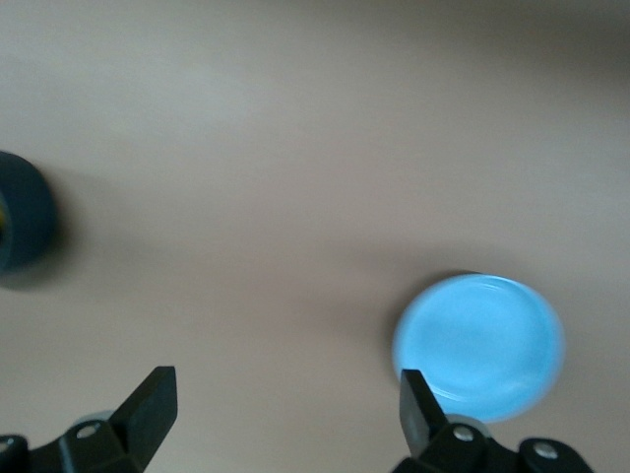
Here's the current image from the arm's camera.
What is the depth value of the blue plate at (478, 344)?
492 mm
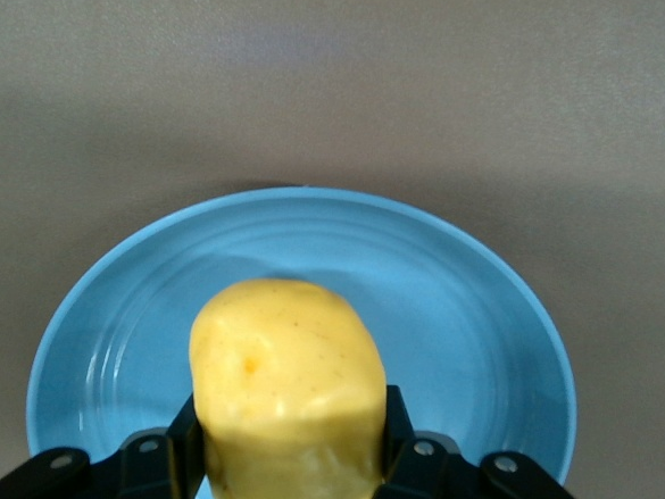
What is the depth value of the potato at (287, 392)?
120 mm
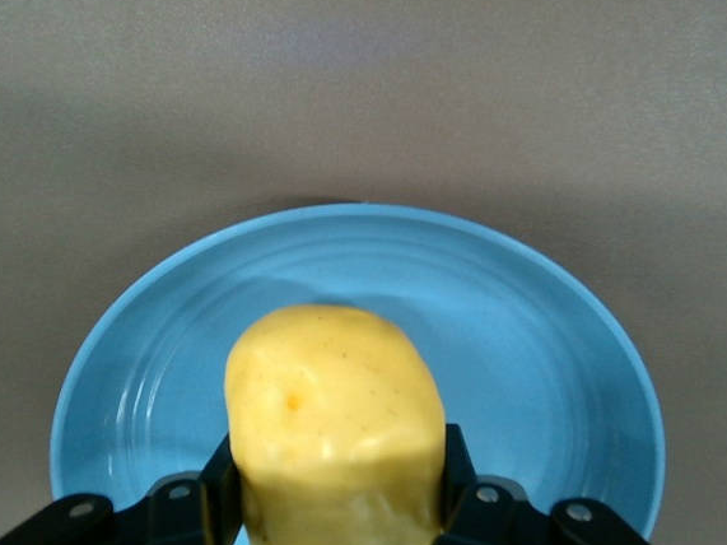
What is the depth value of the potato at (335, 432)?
121 mm
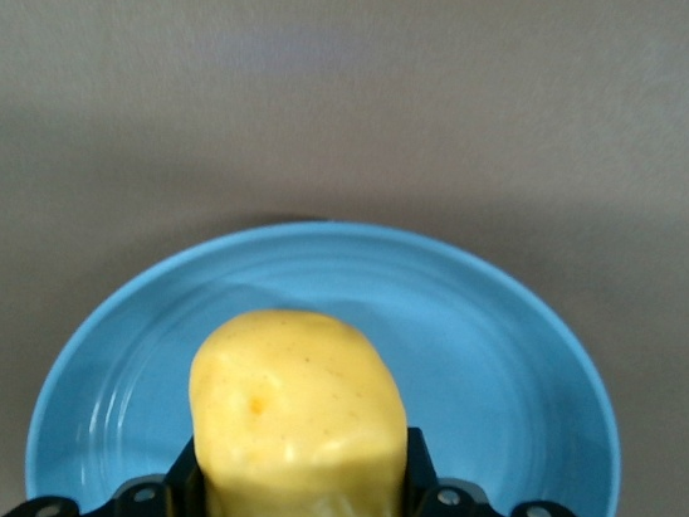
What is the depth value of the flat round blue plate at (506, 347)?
163 mm
